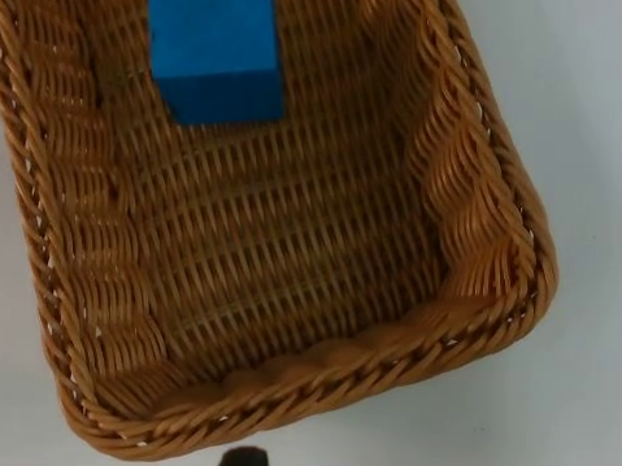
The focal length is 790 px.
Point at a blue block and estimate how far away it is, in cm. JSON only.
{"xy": [216, 40], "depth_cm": 31.7}
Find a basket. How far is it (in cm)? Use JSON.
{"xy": [320, 375], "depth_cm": 29.1}
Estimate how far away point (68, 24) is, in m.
0.37
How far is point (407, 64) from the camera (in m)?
0.34
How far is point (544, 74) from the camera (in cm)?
37.8
